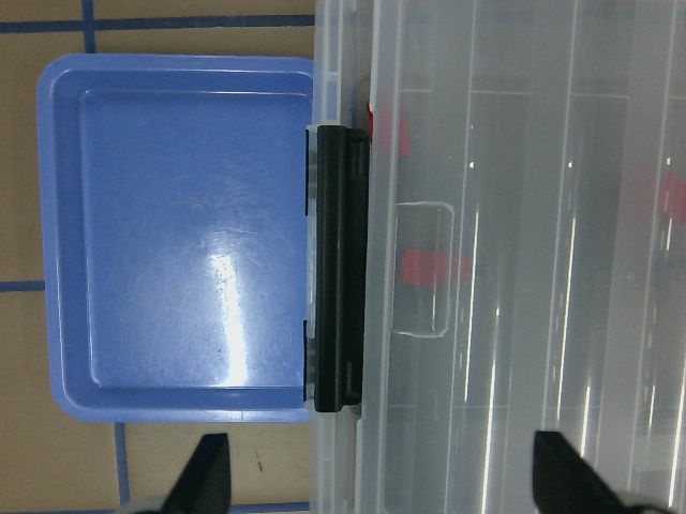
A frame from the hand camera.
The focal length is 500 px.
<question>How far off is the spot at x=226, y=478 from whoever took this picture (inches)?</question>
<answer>5.5</answer>
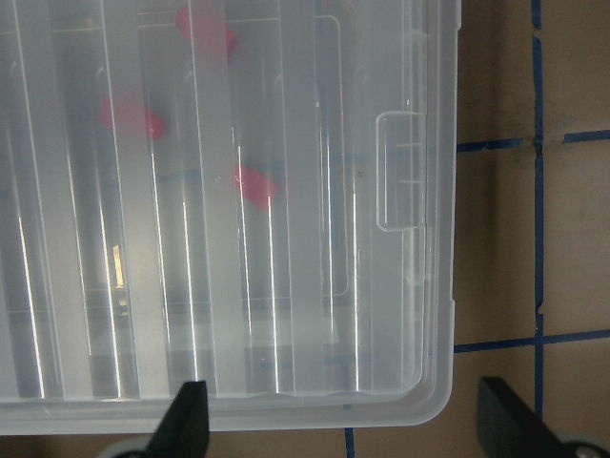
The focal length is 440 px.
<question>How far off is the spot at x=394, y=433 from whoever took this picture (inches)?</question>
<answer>21.8</answer>
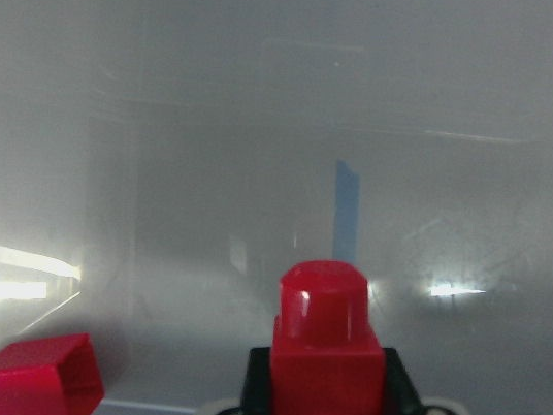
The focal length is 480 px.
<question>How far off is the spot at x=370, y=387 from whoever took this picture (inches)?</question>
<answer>5.4</answer>
